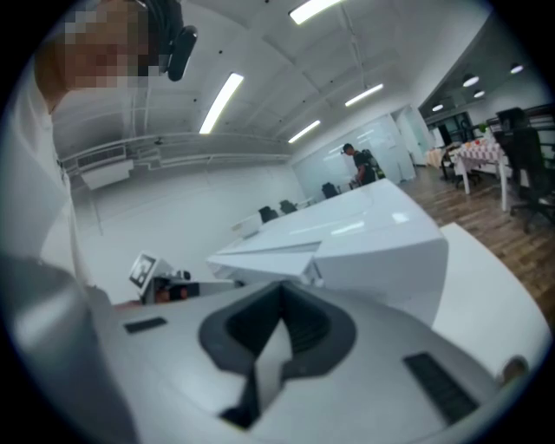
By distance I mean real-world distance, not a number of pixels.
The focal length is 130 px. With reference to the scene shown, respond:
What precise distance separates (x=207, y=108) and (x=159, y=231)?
2.90 meters

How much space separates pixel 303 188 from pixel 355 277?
5.88m

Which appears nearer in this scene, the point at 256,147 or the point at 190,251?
the point at 190,251

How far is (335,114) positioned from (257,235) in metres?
5.73

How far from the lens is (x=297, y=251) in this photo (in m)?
0.16

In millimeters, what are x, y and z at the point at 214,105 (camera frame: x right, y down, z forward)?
(-1001, -1680, 1486)

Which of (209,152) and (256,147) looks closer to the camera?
(209,152)

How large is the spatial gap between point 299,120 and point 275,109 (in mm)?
1247

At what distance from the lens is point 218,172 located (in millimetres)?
3421

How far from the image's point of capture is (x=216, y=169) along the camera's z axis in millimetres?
3407

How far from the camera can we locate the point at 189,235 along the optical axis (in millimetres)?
2518

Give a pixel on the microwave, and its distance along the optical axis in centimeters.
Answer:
[348,235], 11.3 centimeters

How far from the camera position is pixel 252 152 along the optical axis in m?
4.11

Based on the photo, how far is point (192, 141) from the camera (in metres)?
2.57

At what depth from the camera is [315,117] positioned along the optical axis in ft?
14.44

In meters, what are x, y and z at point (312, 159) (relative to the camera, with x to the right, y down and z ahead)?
(1.307, -2.354, 5.092)

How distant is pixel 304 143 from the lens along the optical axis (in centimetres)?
508.0
